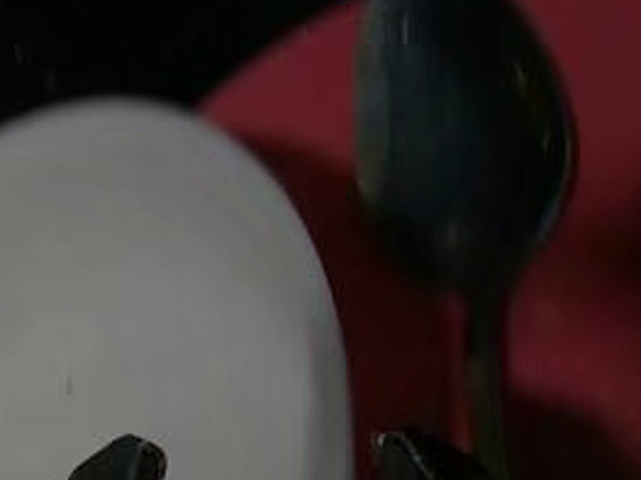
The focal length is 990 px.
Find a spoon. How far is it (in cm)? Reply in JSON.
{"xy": [464, 110], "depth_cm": 14.2}
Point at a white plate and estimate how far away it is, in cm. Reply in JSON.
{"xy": [101, 278], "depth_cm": 18.9}
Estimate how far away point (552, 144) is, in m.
0.139
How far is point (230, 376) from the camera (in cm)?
16.3
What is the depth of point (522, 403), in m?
0.148
